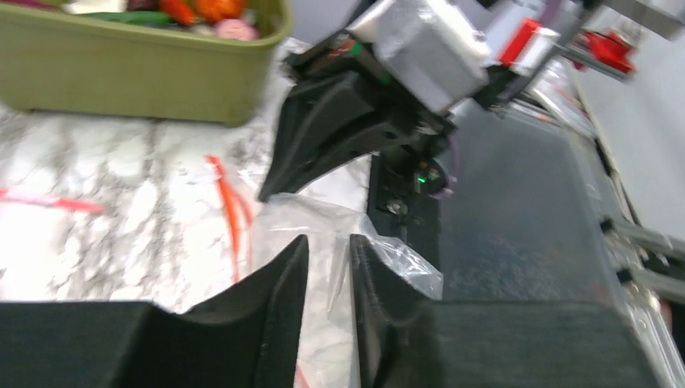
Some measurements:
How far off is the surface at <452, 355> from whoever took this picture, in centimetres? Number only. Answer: 3.1
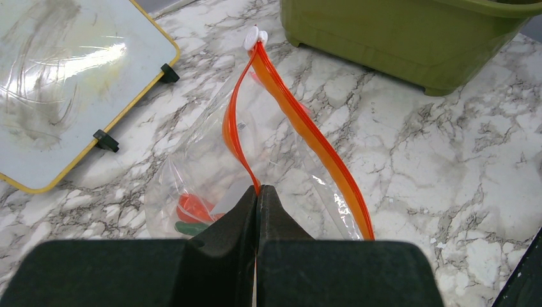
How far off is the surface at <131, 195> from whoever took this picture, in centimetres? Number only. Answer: 36.7
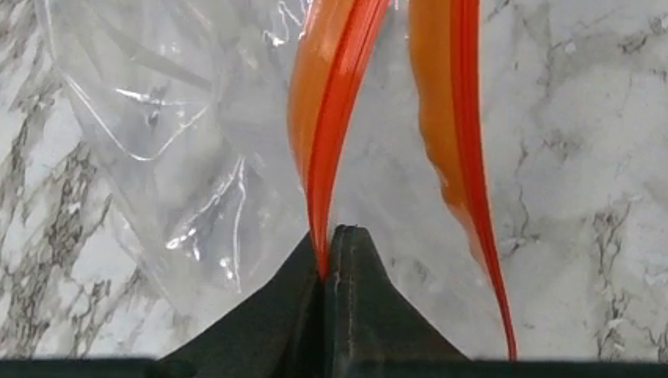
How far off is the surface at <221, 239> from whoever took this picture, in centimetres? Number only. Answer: 36.1
